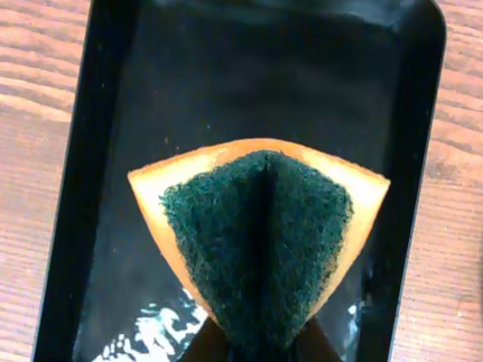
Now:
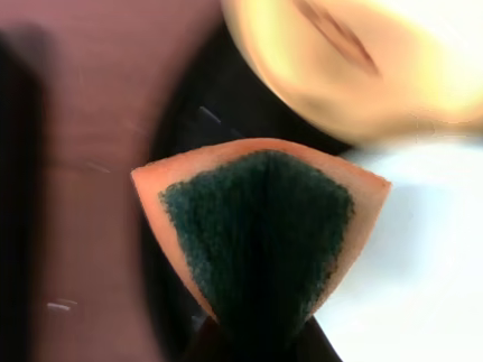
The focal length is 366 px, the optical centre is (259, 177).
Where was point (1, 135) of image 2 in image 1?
[374, 123]
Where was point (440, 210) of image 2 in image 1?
out of view
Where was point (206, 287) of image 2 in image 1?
on the gripper
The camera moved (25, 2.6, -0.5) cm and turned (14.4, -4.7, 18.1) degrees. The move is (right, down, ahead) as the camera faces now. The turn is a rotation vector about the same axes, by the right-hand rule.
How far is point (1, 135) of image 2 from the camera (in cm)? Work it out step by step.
In image 1: (374, 123)
Lens distortion: small
Corrected for the turn = (374, 123) rotated by (-14.4, 4.7, -18.1) degrees = (397, 176)
Disparity in x = 397 - 1 = 396 px
Pixels from centre = 397 - 259 = 138 px
Depth = (focal length · move right - pixels from centre · move ahead) / disparity = (366 · 25 - 138 · (-0.5)) / 396 = (9150 - (-69)) / 396 = 9219 / 396 = 23.3 cm
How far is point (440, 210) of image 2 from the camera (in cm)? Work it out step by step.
In image 1: out of view, so can't triangulate
Depth ≈ 19.0 cm
